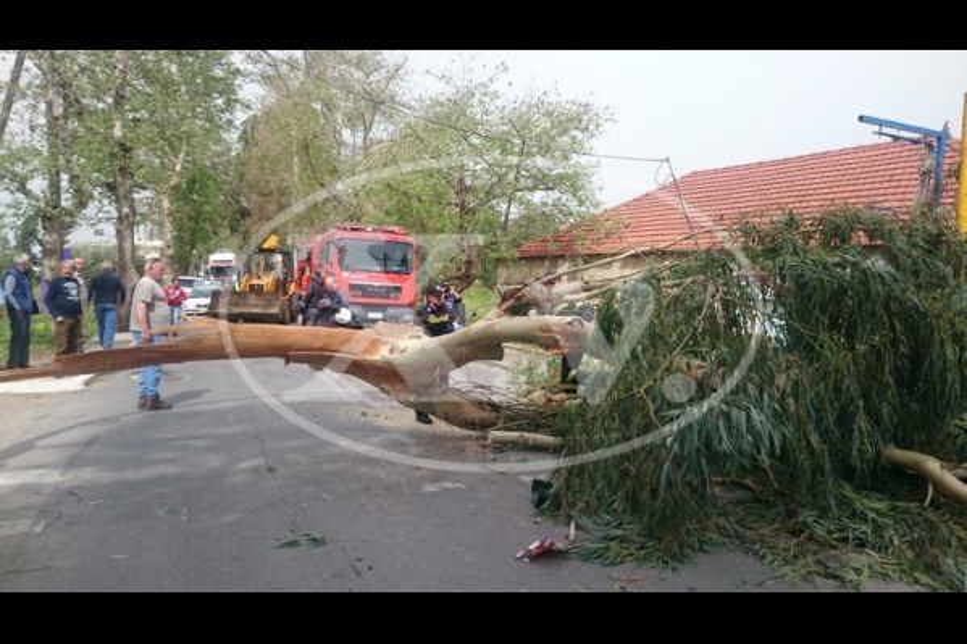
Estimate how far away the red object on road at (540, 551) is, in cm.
427.0
